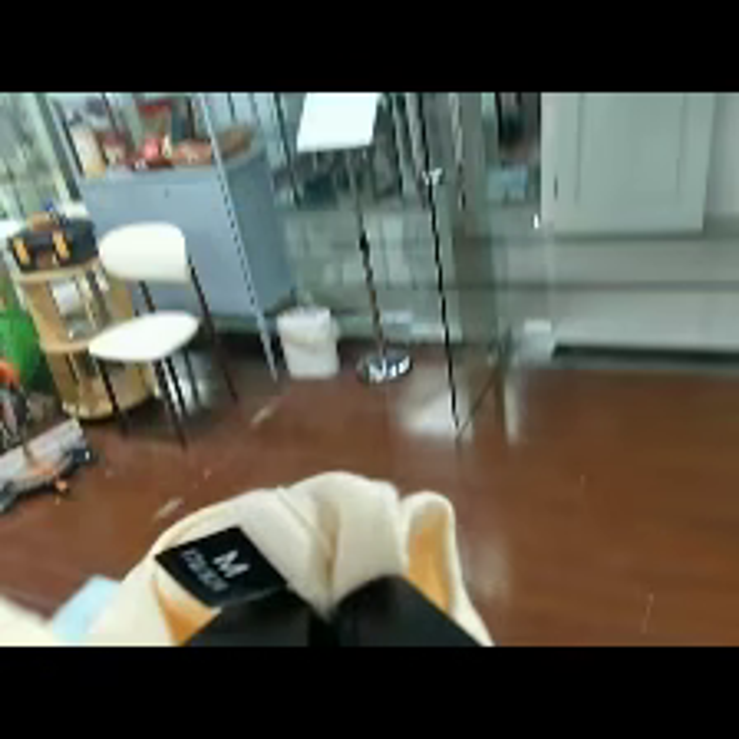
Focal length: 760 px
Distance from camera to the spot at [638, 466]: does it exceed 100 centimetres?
Yes
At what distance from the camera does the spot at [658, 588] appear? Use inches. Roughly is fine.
68
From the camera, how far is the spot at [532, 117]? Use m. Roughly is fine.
2.52
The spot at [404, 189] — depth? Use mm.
2916
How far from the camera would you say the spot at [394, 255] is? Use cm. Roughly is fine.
307
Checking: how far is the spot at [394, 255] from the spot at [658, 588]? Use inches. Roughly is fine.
69
